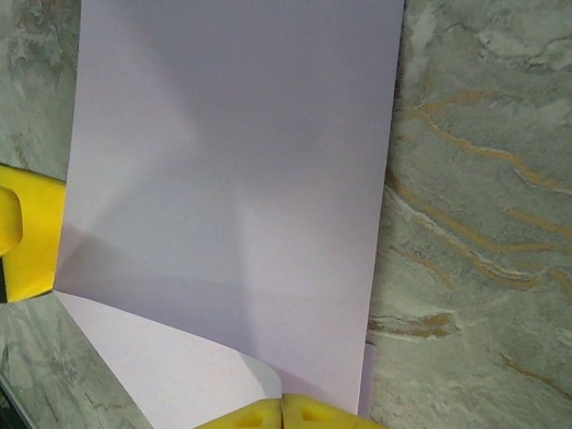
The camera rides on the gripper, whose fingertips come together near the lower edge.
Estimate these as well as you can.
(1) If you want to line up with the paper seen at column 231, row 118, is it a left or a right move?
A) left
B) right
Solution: A) left
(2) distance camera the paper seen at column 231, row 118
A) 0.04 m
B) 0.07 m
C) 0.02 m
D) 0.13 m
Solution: D) 0.13 m
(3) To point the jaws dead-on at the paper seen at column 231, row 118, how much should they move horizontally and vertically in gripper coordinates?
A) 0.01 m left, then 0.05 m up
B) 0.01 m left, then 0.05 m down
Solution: A) 0.01 m left, then 0.05 m up
